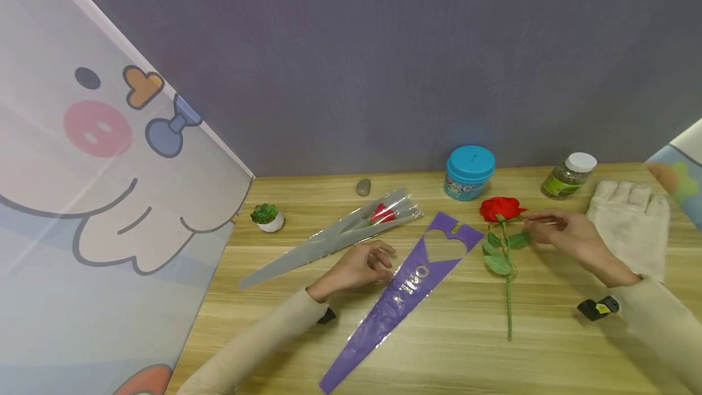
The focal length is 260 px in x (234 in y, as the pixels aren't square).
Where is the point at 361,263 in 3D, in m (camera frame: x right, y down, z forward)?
(0.018, 0.128, 0.451)

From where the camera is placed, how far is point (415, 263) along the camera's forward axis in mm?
536

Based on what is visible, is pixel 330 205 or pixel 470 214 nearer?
pixel 470 214

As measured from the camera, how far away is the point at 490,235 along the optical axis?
0.54 m

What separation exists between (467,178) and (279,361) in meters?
0.54

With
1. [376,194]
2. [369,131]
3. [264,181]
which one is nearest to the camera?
[369,131]

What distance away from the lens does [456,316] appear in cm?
46.6

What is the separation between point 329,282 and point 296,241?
0.21m

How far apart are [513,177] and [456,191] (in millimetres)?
210

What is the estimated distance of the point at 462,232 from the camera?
55.7cm

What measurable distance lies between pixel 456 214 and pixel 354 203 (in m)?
0.24

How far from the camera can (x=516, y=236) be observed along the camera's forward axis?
0.52 meters

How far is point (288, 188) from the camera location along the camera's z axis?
2.425ft

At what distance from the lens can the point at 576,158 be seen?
0.50 metres

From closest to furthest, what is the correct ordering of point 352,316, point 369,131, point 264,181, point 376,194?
point 352,316 < point 369,131 < point 376,194 < point 264,181

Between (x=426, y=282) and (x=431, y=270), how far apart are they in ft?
0.09

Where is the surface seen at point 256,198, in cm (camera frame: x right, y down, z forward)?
(-26.4, 0.3, 73.2)

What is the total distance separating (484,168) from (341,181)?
1.167 ft

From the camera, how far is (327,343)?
1.566ft

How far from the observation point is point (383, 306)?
1.626ft

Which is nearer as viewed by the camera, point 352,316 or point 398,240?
point 352,316

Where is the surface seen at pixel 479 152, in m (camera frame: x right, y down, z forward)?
(0.270, -0.104, 0.533)
